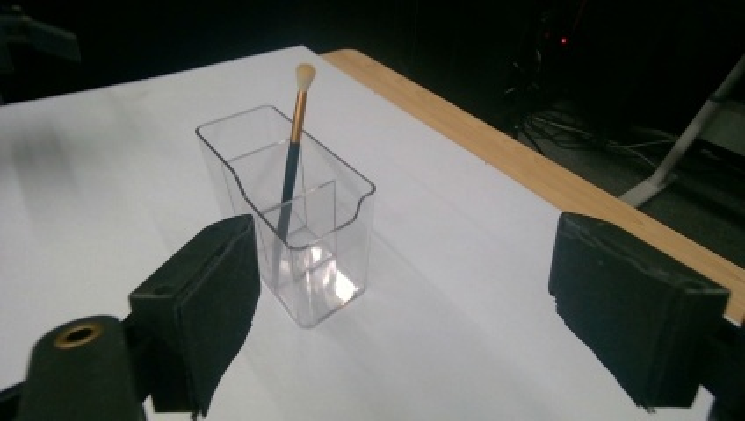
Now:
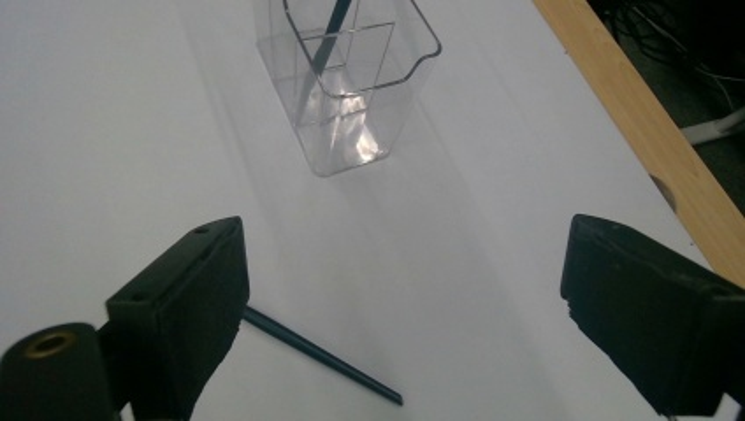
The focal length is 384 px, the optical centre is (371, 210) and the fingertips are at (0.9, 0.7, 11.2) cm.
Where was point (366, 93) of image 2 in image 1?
[327, 240]
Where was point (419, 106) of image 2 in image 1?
[377, 238]
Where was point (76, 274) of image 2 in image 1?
out of view
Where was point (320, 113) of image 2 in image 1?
[292, 270]
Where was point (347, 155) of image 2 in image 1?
[328, 302]
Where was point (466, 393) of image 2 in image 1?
out of view
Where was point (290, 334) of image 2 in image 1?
out of view
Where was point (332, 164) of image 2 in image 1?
[316, 313]
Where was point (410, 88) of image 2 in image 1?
[362, 224]
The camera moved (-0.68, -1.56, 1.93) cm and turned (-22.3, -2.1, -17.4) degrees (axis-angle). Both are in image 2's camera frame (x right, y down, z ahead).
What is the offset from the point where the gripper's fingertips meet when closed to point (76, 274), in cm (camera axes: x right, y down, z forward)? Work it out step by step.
Match in image 1: out of view, so can't triangulate
Depth ≈ 21.0 cm
Right of the camera ≈ -16.4 cm
Down from the camera ≈ 3.6 cm
Offset = (right, down, depth) − fingertips = (-16.4, 3.6, 21.0) − (0.9, 0.7, 11.2) = (-17.3, 2.9, 9.8) cm
Between the fingers? no
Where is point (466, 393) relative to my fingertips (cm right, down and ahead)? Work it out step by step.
Match in image 1: out of view, so can't triangulate
Depth ≈ 22.7 cm
Right of the camera ≈ 5.6 cm
Down from the camera ≈ 11.0 cm
Offset = (right, down, depth) − fingertips = (5.6, 11.0, 22.7) − (0.9, 0.7, 11.2) = (4.7, 10.3, 11.5) cm
Between the fingers? no
